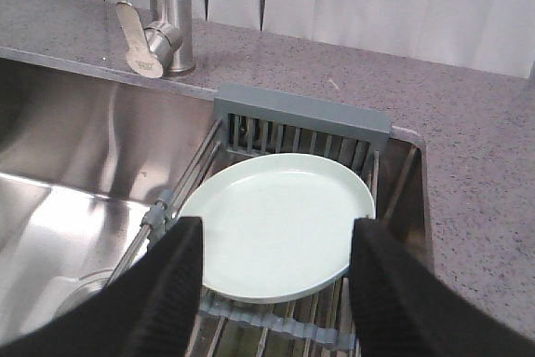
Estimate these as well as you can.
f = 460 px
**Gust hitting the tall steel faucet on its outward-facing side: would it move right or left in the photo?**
right

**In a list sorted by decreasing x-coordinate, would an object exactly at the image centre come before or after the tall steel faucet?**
before

